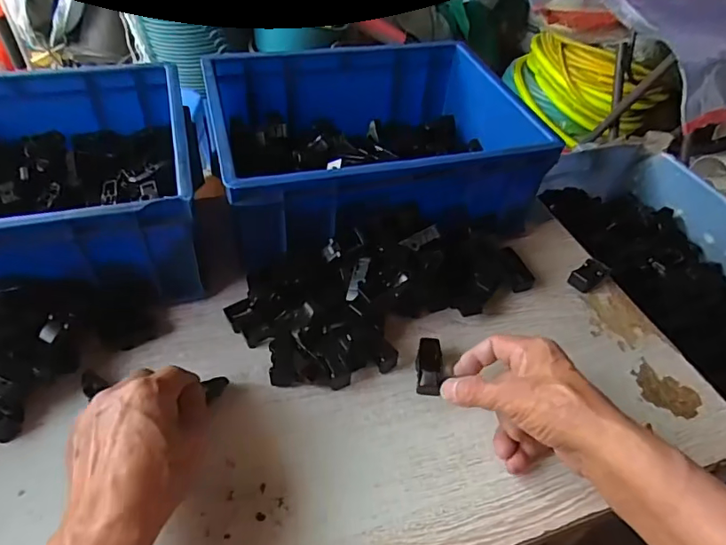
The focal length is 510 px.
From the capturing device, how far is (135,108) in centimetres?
58.9

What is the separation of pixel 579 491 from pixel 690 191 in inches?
24.76

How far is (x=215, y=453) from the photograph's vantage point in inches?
15.65

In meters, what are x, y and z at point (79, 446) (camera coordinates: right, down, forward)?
(-0.182, 0.112, 0.326)

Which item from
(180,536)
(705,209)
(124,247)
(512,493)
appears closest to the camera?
(180,536)

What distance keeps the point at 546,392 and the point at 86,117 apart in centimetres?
56.8

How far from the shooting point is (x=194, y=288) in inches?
19.42

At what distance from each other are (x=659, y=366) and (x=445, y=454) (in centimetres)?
23.4

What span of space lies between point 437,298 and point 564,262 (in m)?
0.169

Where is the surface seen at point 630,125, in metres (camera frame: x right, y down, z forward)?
(0.976, -0.536, 1.852)

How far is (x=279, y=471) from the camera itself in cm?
39.5

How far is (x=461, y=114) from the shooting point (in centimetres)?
70.1

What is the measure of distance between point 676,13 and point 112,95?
1.269 m

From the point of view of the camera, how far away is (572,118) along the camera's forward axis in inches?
71.21

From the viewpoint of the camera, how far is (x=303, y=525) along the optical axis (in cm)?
37.0

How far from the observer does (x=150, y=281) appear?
1.538 ft

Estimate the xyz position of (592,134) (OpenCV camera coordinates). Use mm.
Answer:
(780, -469, 1727)

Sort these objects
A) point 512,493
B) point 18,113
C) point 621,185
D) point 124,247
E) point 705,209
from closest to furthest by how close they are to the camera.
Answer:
1. point 512,493
2. point 124,247
3. point 18,113
4. point 705,209
5. point 621,185

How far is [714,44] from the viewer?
109.0 centimetres

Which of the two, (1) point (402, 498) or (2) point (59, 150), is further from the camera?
(2) point (59, 150)

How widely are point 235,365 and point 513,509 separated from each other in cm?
25.7

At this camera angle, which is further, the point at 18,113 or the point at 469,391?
the point at 18,113
